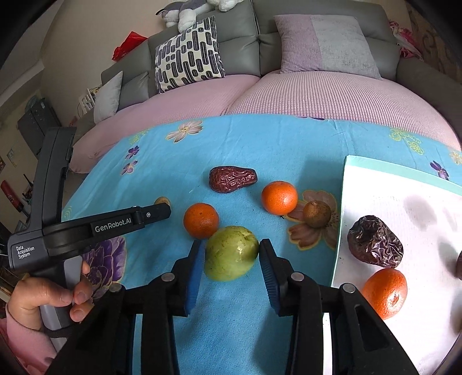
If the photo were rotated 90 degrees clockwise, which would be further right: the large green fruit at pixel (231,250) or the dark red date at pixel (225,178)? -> the dark red date
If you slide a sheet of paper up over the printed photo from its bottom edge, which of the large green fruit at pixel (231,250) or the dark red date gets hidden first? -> the large green fruit
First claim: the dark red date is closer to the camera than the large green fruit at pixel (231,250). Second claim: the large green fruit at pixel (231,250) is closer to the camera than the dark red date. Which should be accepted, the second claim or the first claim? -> the second claim
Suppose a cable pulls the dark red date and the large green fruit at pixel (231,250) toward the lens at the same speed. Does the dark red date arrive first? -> no
